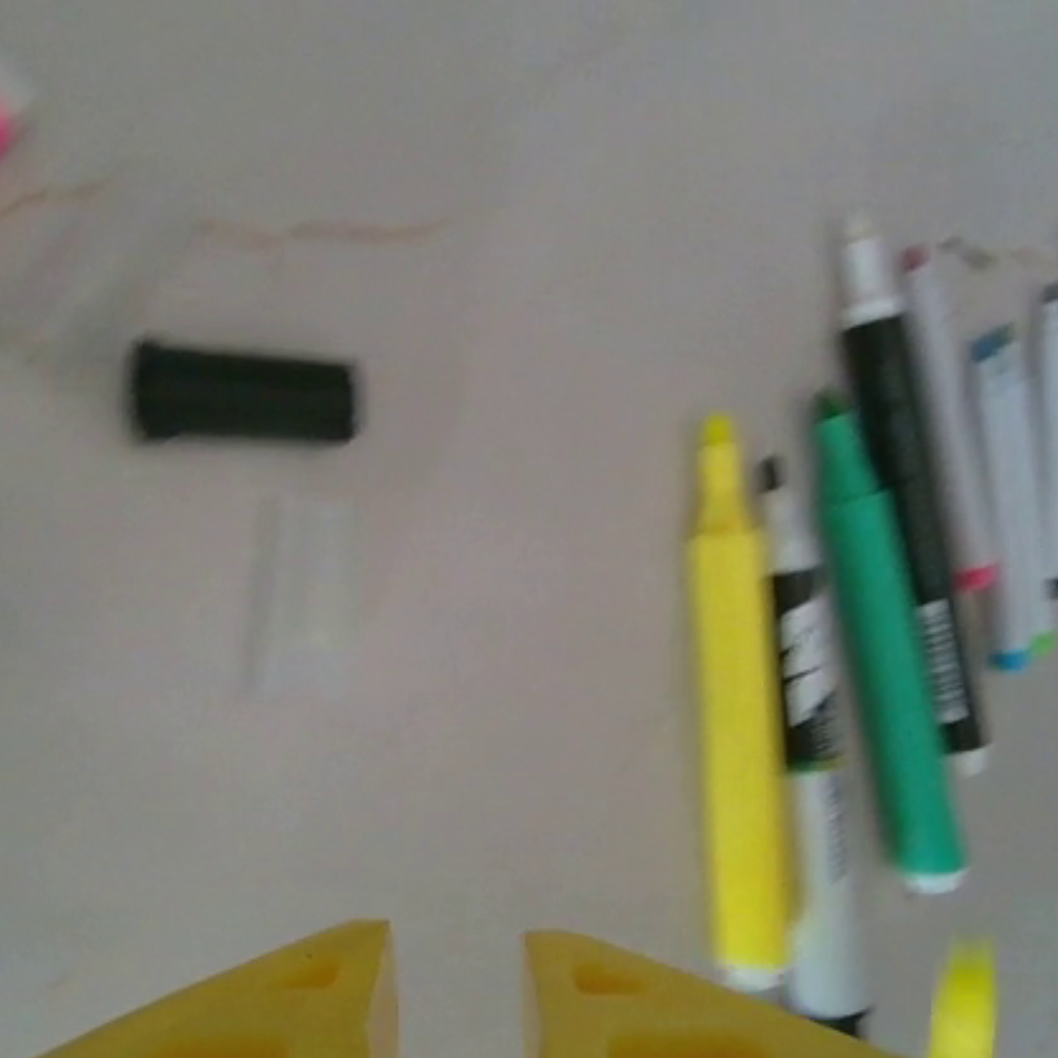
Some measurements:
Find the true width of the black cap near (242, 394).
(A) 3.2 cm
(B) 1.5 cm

B

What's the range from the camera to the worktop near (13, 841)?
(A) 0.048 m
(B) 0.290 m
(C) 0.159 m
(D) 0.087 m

C

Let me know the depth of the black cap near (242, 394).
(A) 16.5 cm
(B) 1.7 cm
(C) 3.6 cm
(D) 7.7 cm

A

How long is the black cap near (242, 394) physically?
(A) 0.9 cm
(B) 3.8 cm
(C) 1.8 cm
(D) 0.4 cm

B

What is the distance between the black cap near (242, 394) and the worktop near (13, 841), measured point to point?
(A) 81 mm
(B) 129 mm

A

